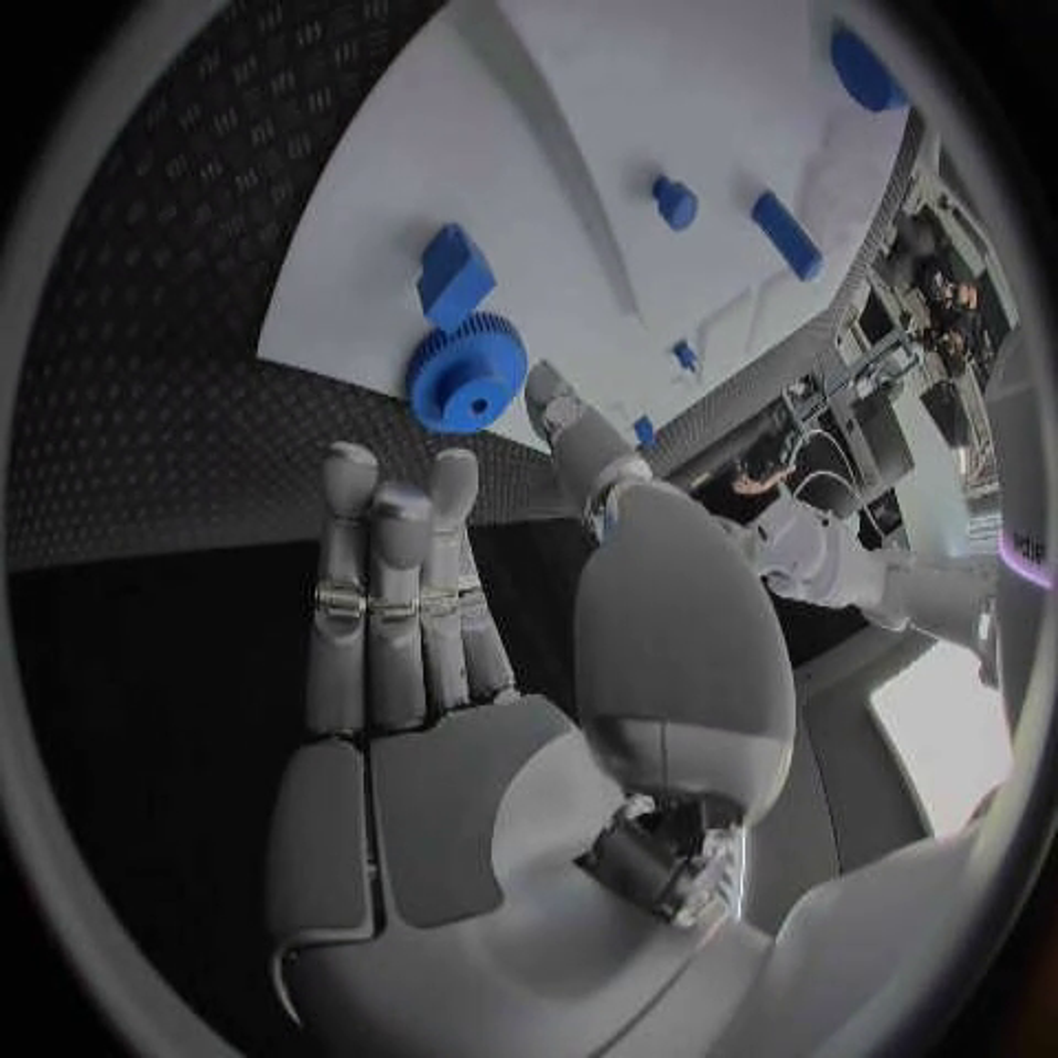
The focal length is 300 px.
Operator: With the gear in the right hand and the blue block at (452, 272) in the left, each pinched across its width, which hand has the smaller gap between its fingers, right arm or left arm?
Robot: Left arm.
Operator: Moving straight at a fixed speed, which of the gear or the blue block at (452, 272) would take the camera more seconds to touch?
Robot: The gear.
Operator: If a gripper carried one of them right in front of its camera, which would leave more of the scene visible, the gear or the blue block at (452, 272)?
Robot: The blue block.
